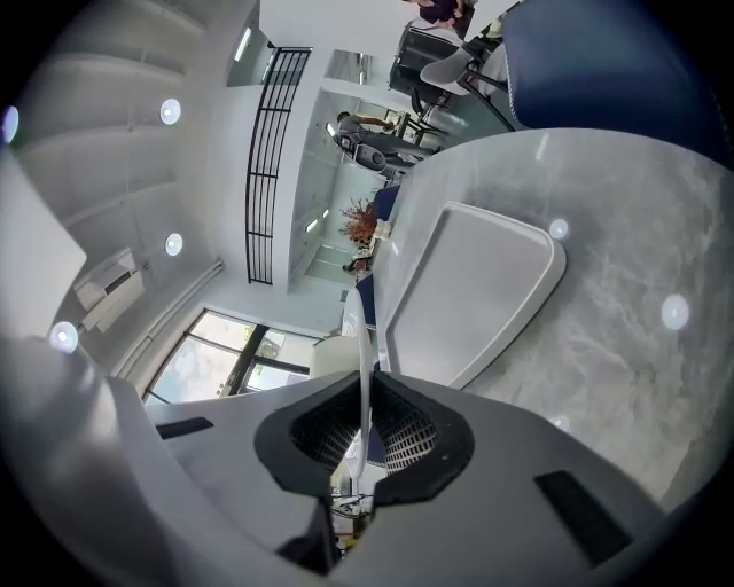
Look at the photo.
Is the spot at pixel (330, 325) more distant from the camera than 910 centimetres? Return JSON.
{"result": false}
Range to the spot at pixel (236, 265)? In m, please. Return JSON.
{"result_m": 4.415}
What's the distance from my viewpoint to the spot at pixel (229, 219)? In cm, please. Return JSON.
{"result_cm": 363.3}
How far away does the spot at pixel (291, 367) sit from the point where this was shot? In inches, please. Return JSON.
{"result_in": 141.0}
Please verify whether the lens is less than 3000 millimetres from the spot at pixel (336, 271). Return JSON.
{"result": false}
